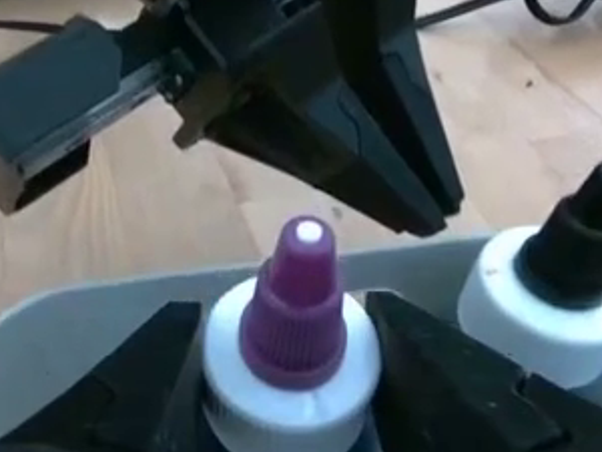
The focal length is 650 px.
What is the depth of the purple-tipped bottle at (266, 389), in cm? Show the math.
Actual size ≈ 2.3 cm
Edges: (208, 386), (370, 397)
Size in pixels = √((370 - 208)² + (397 - 386)²) = 162 px
Distance = focal length × actual size / size in pixels = 650 × 2.3 / 162 = 9.2 cm
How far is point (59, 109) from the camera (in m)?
0.134
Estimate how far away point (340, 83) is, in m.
0.166
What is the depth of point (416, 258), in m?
0.142
